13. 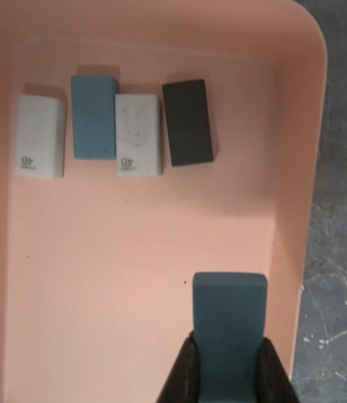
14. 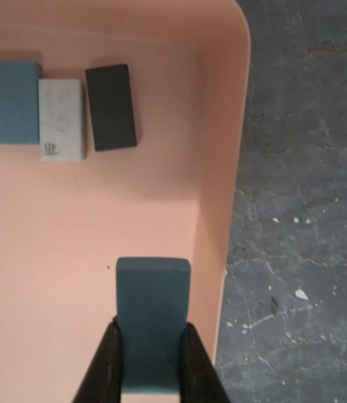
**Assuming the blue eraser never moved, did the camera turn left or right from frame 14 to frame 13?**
left

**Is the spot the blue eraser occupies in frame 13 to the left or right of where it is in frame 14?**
right

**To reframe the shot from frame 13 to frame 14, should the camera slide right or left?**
right

